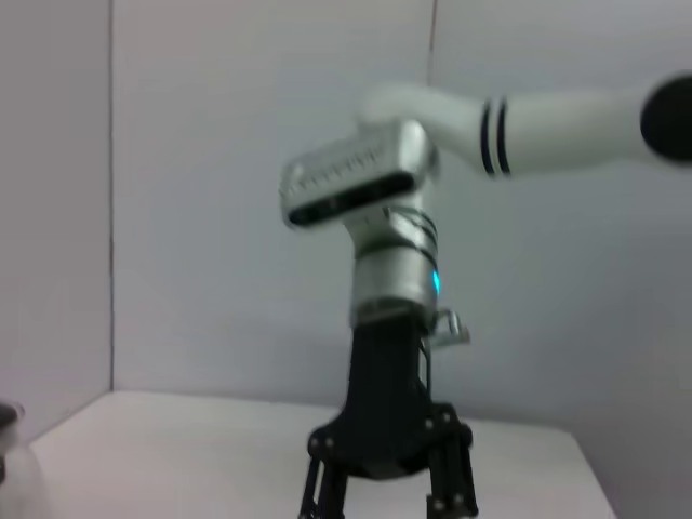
* **distance from camera to point (21, 40):** 63.8 centimeters
* **depth at point (441, 227):** 80.2 centimeters
* **point (38, 22) range from camera:** 66.3 centimeters
* **depth of point (130, 125):** 81.6 centimeters
* **point (670, 276) distance from lens:** 78.5 centimeters
